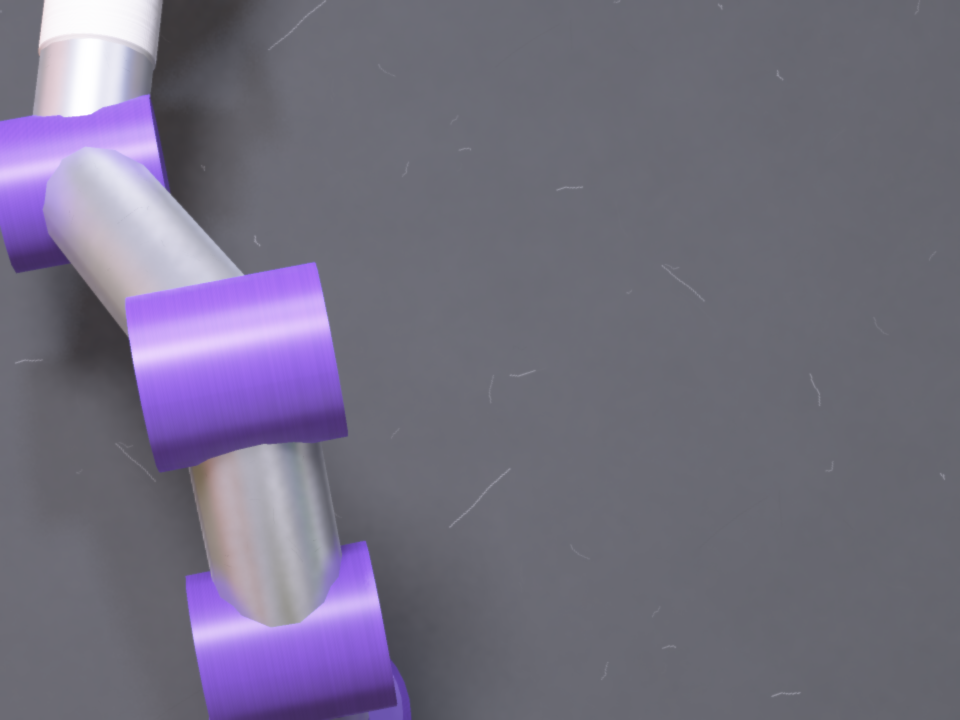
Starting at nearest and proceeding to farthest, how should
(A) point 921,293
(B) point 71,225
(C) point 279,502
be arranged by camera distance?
1. (C) point 279,502
2. (B) point 71,225
3. (A) point 921,293

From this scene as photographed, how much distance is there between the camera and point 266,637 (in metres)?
1.162

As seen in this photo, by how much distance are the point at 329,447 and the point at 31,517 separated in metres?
0.169

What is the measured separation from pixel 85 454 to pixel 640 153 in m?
0.368

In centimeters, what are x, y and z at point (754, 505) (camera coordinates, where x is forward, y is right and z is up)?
(139.5, 15.1, -8.0)

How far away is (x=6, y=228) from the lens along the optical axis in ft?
4.279

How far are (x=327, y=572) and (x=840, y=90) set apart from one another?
1.685 ft

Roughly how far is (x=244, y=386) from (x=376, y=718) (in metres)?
0.272

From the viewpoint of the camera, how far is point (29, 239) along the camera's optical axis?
1.309 metres

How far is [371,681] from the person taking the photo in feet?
3.846

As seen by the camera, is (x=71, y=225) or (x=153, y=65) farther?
(x=153, y=65)

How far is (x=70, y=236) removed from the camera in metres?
1.263

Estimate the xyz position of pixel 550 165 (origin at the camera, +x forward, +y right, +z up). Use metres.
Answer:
(1.488, 0.041, 0.114)

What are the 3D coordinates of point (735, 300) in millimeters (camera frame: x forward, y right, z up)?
(1449, 146, 34)

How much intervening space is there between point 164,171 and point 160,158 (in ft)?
0.088

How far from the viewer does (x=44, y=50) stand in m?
1.348

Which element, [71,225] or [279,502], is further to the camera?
[71,225]

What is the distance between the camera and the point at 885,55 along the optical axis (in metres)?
1.518

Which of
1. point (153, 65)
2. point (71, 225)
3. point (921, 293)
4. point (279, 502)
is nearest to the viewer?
point (279, 502)

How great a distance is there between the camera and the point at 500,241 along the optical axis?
1.467m

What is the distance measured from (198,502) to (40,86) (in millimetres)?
296

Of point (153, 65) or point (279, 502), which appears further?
point (153, 65)

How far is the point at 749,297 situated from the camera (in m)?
1.450
